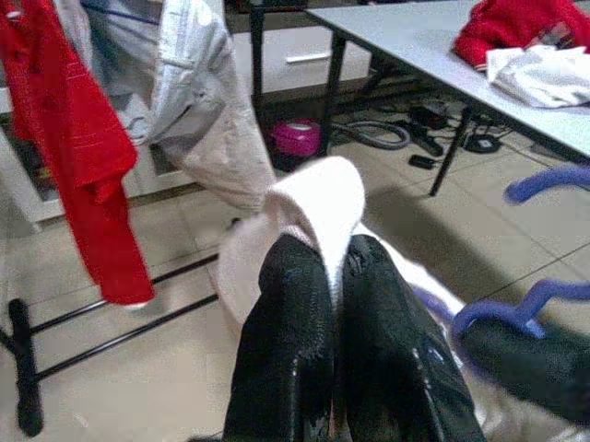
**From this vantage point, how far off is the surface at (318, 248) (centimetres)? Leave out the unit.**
7.5

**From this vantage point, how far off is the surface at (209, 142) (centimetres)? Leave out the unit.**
71.6

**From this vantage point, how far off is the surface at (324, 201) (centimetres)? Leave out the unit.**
8.4

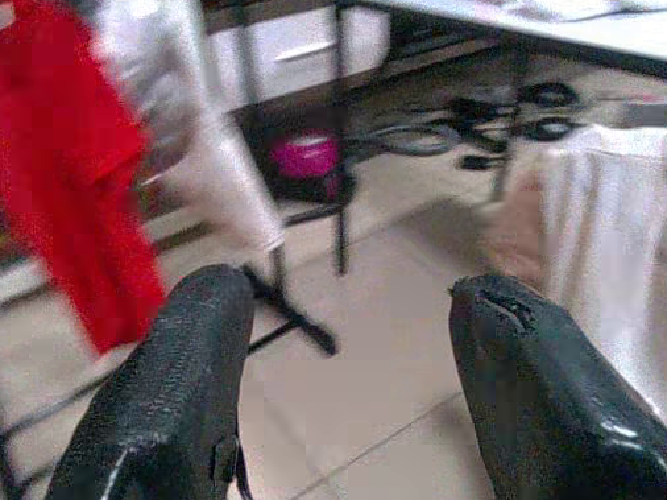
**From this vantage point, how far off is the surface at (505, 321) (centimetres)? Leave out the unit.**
7.9

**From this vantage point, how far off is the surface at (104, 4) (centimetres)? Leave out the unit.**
68.7

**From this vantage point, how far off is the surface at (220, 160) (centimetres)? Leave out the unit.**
83.9

